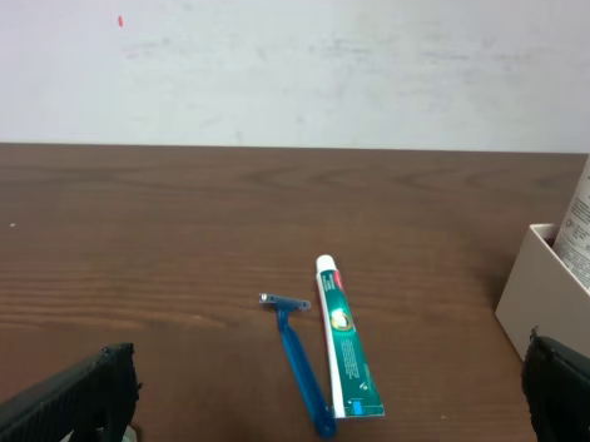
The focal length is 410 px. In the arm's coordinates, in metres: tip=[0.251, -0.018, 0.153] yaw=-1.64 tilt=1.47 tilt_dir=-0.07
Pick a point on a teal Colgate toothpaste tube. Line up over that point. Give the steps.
Teal Colgate toothpaste tube: at (357, 398)
Spot straight below the gripper: below the image
Offset right in the image ≈ 0.035 m
Offset up in the image ≈ 0.097 m
Image right, in the arm's axes = (cos(yaw), sin(yaw)) = (cos(-1.64), sin(-1.64)) = (-0.069, -0.998)
Image up, in the arm's axes = (-sin(yaw), cos(yaw)) = (0.998, -0.069)
Move = offset right × image right + offset up × image up = 0.035 × (-0.069, -0.998) + 0.097 × (0.998, -0.069) = (0.094, -0.042) m
Target = tip + move = (0.251, -0.018) + (0.094, -0.042) = (0.345, -0.060) m
Distance to move = √(0.094² + (-0.042)²) = 0.103 m
Lined up before moving (within 0.02 m)? 0.103 ≥ 0.02, so no
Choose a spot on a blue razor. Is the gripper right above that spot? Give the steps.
Blue razor: at (321, 415)
Spot straight below the gripper: below the image
Offset right in the image ≈ 0.012 m
Offset up in the image ≈ 0.088 m
Image right, in the arm's axes = (cos(yaw), sin(yaw)) = (cos(-1.64), sin(-1.64)) = (-0.069, -0.998)
Image up, in the arm's axes = (-sin(yaw), cos(yaw)) = (0.998, -0.069)
Move = offset right × image right + offset up × image up = 0.012 × (-0.069, -0.998) + 0.088 × (0.998, -0.069) = (0.087, -0.018) m
Target = tip + move = (0.251, -0.018) + (0.087, -0.018) = (0.338, -0.036) m
Distance to move = √(0.087² + (-0.018)²) = 0.089 m
Lined up (within 0.02 m)? 0.089 ≥ 0.02, so no
